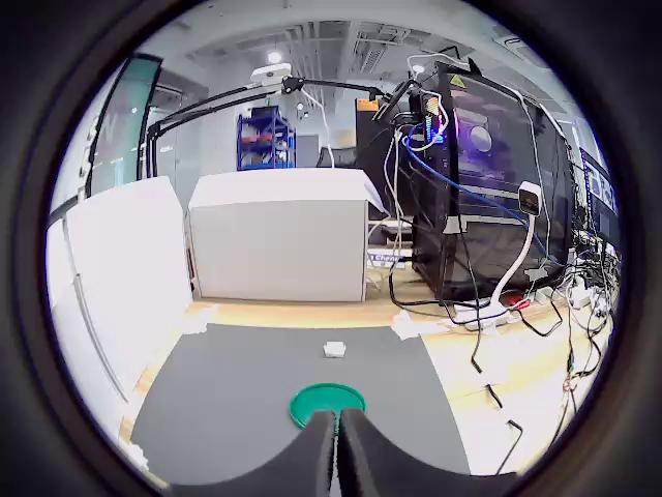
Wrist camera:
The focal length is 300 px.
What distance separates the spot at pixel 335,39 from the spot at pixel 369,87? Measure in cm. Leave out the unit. 359.7
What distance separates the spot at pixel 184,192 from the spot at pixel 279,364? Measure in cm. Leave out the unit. 418.8
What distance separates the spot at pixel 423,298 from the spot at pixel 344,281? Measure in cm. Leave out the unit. 16.2
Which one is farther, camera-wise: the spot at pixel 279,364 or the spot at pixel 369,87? spot at pixel 369,87
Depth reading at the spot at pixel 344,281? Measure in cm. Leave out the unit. 54.4
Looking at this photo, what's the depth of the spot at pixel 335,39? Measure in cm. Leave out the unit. 282.1
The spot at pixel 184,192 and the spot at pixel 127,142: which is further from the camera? spot at pixel 184,192
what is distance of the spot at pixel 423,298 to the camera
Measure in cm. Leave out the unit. 55.6
